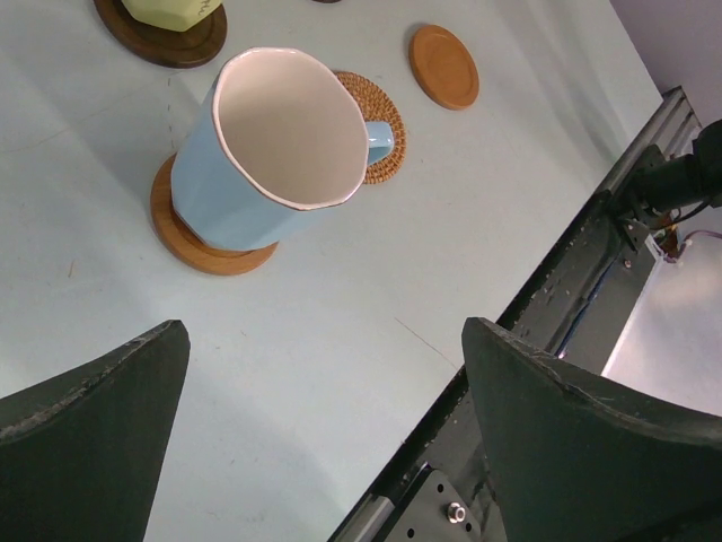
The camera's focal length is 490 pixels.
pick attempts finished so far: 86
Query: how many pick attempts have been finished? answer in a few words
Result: 86 pick attempts
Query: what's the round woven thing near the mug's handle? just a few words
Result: a woven coaster
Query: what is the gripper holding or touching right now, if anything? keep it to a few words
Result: nothing, it's empty
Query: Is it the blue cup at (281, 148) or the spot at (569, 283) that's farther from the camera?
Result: spot at (569, 283)
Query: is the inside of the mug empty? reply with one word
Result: yes
